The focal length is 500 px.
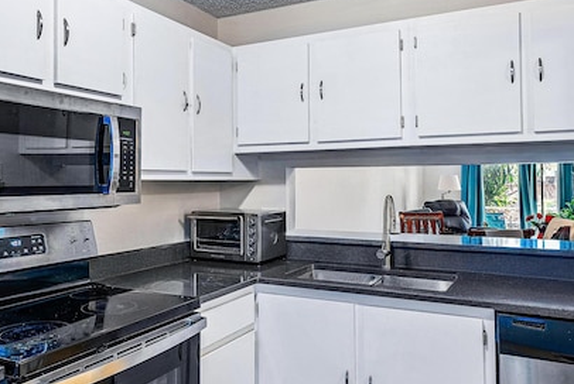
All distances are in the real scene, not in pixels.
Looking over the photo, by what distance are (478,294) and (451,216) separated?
204 centimetres

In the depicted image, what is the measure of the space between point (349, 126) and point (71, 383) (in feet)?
5.57

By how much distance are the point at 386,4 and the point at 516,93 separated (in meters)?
0.94

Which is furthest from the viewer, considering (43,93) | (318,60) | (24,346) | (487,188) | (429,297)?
(487,188)

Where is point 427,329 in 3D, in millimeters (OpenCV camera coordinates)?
(562, 553, 2043)

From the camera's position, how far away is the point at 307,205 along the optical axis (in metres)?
3.36

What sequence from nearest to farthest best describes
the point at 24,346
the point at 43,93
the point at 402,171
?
the point at 24,346
the point at 43,93
the point at 402,171

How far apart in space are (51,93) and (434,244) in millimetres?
1896

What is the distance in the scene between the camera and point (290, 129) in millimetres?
2654

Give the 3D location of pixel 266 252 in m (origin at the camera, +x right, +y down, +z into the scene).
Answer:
(-0.11, 0.33, 2.75)

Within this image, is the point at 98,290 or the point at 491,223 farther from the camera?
the point at 491,223

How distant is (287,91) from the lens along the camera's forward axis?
2.66 meters

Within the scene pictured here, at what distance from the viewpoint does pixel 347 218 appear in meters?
3.97

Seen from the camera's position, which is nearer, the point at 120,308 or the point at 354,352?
the point at 120,308

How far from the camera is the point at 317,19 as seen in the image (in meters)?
2.93

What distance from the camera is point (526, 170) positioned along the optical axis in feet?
8.63

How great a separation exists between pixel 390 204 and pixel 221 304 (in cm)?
105

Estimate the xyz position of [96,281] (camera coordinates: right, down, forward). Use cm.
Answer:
(-87, 41, 226)

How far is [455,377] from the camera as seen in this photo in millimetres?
1988

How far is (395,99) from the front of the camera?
241 cm

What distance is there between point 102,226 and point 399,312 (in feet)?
4.53

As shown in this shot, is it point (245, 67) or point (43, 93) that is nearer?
point (43, 93)

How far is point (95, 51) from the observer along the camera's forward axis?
1918 millimetres
